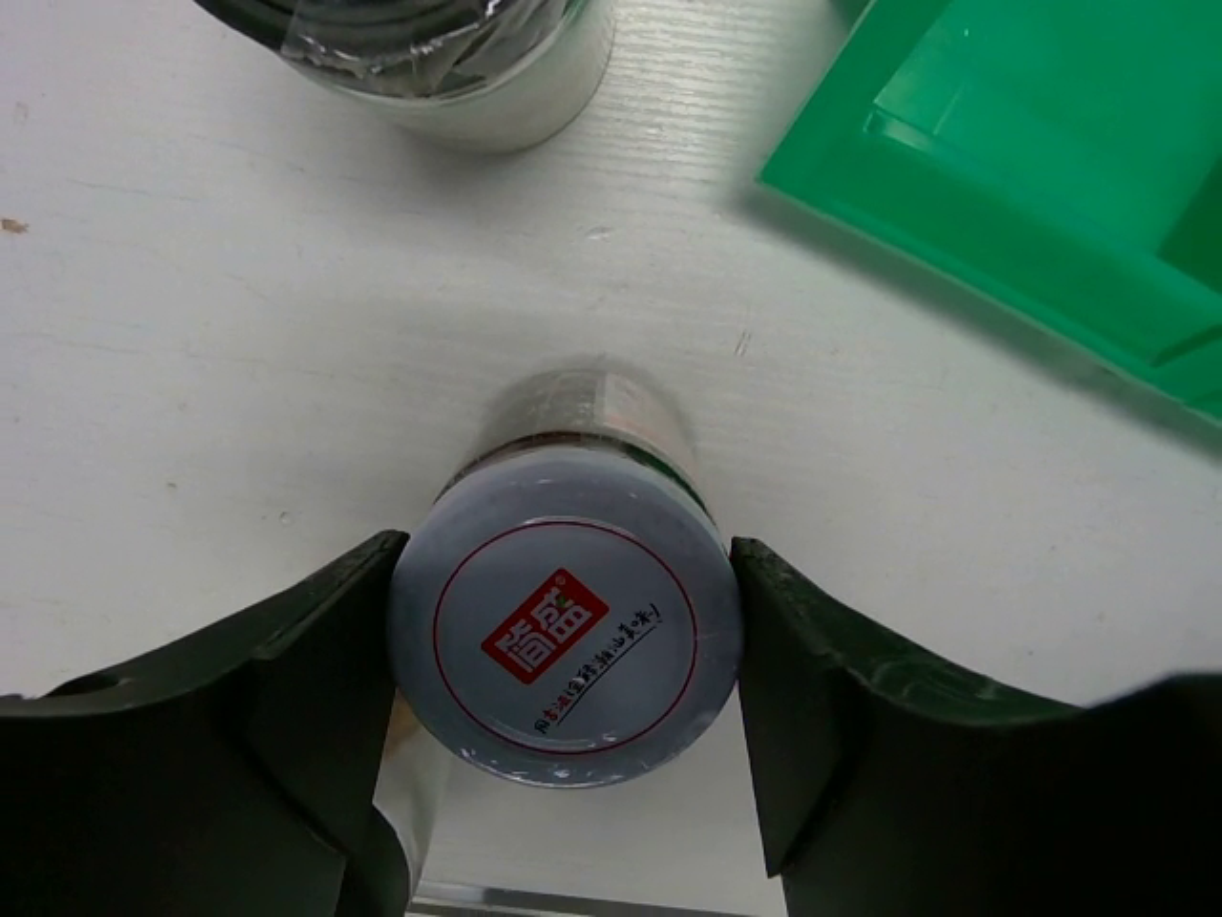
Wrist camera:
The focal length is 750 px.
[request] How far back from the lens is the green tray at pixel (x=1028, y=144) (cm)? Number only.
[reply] 18.9
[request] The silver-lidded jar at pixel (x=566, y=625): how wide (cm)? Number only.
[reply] 5.7
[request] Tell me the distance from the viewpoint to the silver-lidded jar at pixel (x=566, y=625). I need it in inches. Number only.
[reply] 4.8
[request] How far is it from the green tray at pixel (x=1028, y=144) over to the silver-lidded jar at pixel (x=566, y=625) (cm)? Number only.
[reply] 17.1
